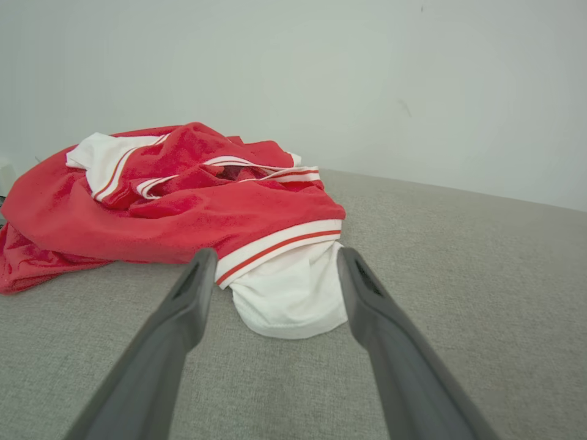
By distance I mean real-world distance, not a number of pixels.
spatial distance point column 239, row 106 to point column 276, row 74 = 10.4 centimeters.
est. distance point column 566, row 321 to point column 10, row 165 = 117.9 centimeters.
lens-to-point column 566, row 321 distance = 24.4 centimeters.
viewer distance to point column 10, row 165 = 77.6 centimeters.
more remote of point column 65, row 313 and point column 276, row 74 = Point column 276, row 74.
